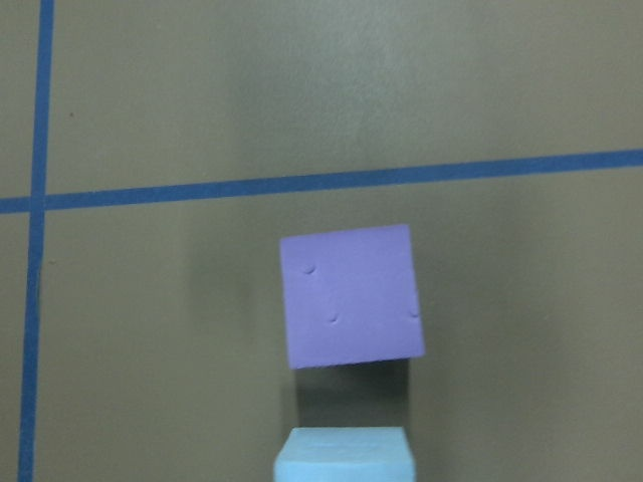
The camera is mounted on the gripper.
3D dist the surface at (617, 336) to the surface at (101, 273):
0.304 m
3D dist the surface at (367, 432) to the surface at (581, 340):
0.130 m
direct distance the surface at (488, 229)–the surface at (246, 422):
0.180 m
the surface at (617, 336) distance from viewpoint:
0.259 m
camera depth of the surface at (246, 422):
0.267 m
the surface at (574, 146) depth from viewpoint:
0.275 m
